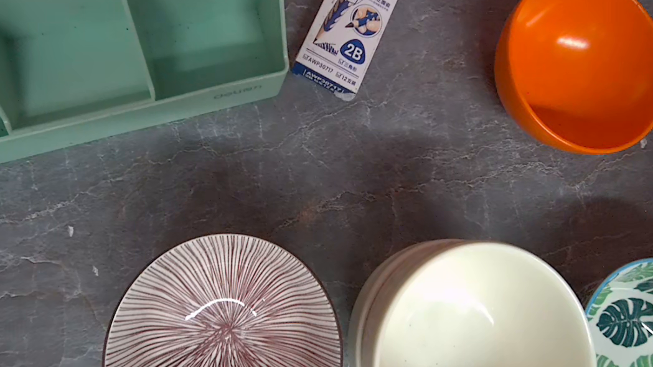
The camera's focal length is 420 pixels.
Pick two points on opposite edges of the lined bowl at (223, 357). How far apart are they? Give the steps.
True size: about 11.4 cm
Opposite edges: (103, 363), (341, 363)
Size in pixels = 341 - 103 = 238 px
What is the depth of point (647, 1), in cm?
34.5
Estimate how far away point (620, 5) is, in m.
0.280
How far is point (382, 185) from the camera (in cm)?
29.8
